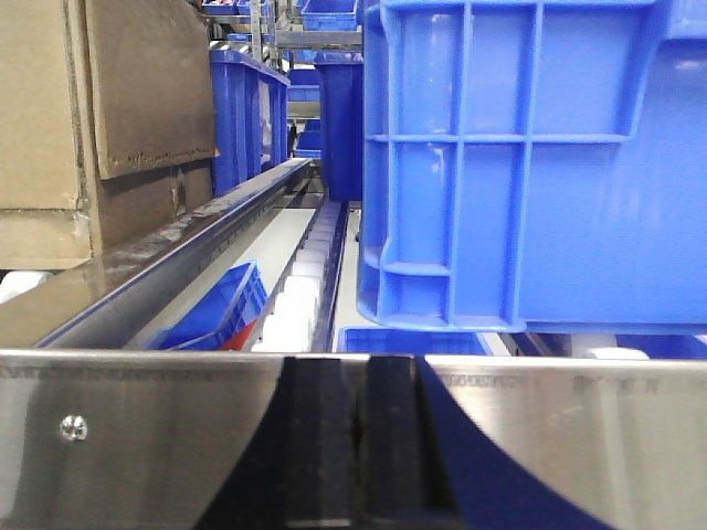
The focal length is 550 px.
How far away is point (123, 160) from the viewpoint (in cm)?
36.7

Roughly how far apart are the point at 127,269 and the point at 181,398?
117mm

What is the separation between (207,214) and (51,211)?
0.119 meters

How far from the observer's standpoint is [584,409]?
0.190 metres

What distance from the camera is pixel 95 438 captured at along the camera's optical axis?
17.8 centimetres

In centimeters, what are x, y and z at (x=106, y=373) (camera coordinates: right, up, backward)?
(-7.6, -3.9, -17.1)

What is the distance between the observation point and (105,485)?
17.4cm

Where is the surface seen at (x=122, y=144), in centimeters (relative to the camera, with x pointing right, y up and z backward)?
(-15.3, 6.8, -36.5)

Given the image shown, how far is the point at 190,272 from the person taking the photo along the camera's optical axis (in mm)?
341

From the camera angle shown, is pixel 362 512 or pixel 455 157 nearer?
pixel 362 512

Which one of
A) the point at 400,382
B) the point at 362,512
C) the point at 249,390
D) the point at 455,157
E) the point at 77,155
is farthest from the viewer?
the point at 77,155

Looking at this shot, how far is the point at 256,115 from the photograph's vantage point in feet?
2.485

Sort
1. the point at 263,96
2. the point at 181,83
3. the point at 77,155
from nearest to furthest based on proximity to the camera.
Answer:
the point at 77,155
the point at 181,83
the point at 263,96

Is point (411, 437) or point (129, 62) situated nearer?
point (411, 437)

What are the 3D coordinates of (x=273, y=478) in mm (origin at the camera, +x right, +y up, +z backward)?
(-11, -31, -74)

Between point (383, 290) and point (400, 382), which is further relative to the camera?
point (383, 290)

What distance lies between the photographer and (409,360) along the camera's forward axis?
110 mm

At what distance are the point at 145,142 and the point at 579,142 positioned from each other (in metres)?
0.312

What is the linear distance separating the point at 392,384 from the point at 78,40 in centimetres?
31.4

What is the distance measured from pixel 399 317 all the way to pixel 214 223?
203 millimetres

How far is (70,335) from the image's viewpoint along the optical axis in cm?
20.8

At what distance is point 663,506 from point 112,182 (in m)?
0.343

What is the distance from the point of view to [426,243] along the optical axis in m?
0.239
